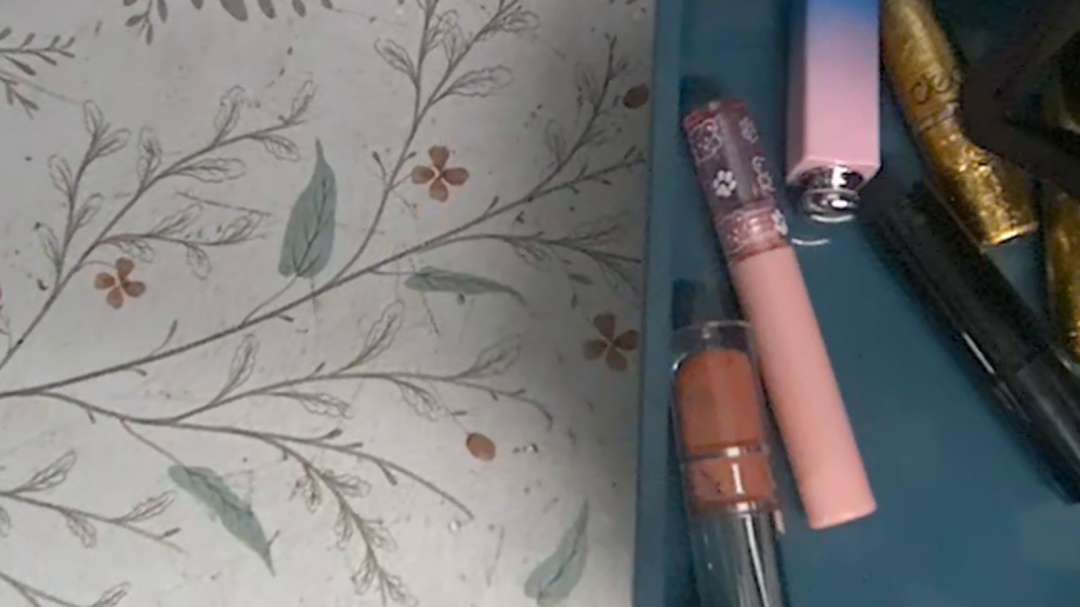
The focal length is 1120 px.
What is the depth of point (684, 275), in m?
0.293
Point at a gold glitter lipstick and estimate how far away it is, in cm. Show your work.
Position in the image: (929, 115)
Edge pixels: (882, 2), (1013, 238)
Apparent size = √((1013 - 882)² + (238 - 2)²) = 270 px
Physical size ≈ 6.7 cm
Depth = focal length · physical size / apparent size = 1120 · 6.7 / 270 = 27.8 cm
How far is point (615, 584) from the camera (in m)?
0.278
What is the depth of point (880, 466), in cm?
28.3
